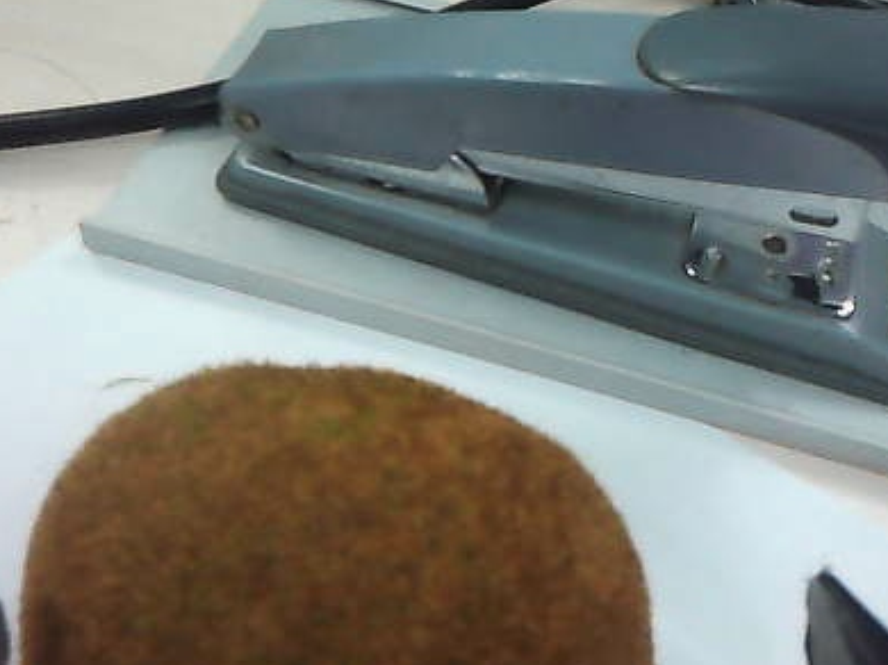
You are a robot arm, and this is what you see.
Please report the distance between the fingertips and the grey metal stapler. In centimetres, please. -> My estimate: 8.7 cm.
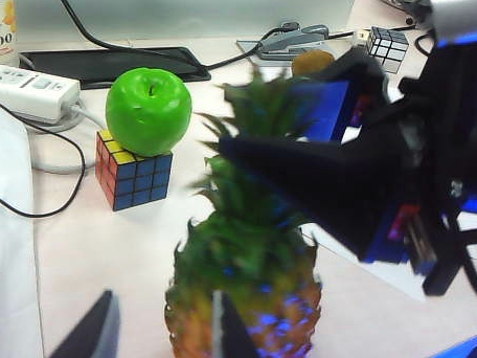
Please report the distance between the fingertips and the apple. In centimetres, please. -> My estimate: 31.9 cm.
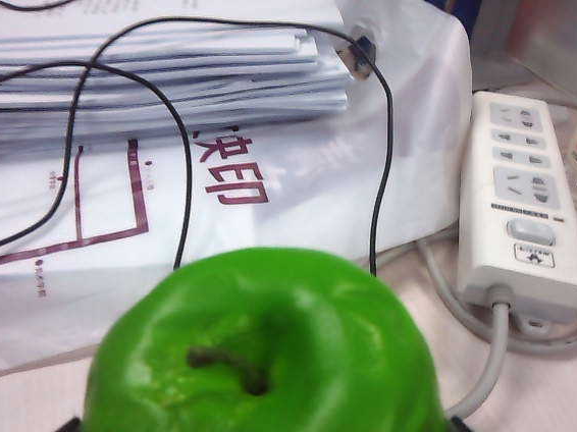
Please report the distance between the fingertips and the power strip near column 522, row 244. In centimetres, please. -> My estimate: 17.7 cm.
